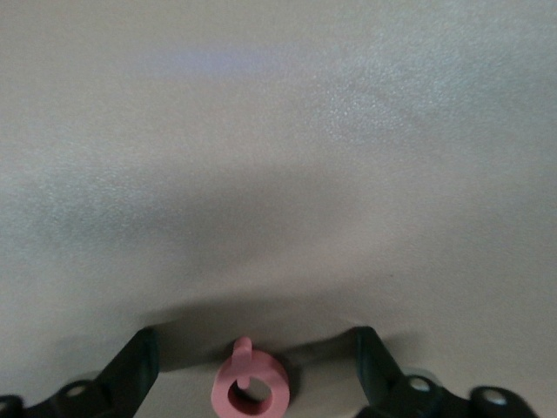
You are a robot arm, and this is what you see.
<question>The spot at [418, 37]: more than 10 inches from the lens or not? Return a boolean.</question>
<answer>false</answer>
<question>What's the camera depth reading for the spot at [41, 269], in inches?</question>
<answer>5.6</answer>
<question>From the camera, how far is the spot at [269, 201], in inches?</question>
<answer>5.4</answer>
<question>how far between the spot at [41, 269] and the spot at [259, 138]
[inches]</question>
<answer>4.3</answer>
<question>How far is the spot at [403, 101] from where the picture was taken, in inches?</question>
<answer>5.1</answer>
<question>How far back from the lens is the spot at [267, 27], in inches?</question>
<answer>5.0</answer>
